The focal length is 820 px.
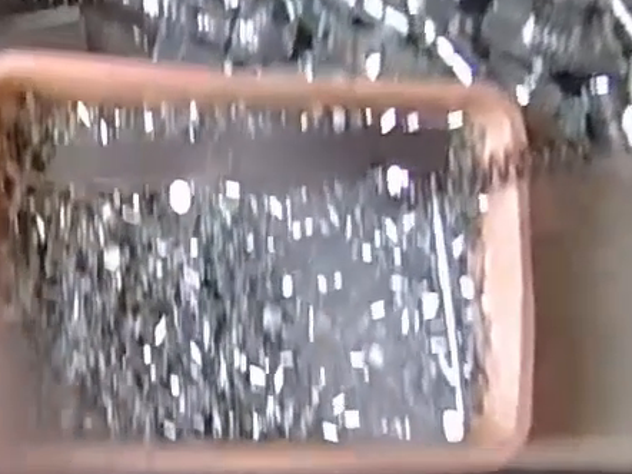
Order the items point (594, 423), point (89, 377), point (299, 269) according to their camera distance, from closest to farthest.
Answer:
1. point (89, 377)
2. point (299, 269)
3. point (594, 423)

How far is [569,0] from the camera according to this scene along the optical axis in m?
0.33

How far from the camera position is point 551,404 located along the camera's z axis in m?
0.35

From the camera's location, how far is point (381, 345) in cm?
31.3

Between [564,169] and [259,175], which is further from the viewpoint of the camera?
[564,169]

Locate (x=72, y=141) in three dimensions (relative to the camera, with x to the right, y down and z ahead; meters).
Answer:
(-0.088, -0.035, 0.290)

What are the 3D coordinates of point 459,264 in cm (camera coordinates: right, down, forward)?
(5.4, 1.1, 32.2)

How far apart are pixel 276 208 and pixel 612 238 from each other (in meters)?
0.15

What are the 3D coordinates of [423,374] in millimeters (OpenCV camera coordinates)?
(40, 52, 313)

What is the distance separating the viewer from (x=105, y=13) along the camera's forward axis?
31.7cm

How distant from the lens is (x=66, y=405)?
0.28 meters

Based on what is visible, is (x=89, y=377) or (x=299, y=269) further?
(x=299, y=269)

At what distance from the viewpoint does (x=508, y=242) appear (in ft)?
1.02

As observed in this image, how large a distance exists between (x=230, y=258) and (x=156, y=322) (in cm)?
3.7

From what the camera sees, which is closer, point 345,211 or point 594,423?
point 345,211

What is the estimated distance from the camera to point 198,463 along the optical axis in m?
0.29

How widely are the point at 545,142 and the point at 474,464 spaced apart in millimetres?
133

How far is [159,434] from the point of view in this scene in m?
0.29

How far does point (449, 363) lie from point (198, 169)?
0.12 metres

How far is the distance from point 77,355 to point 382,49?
0.15 metres

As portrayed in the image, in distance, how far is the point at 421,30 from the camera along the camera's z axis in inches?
12.58

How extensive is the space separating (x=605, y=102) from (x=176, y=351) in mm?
200

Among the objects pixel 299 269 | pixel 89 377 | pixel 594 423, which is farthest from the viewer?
pixel 594 423
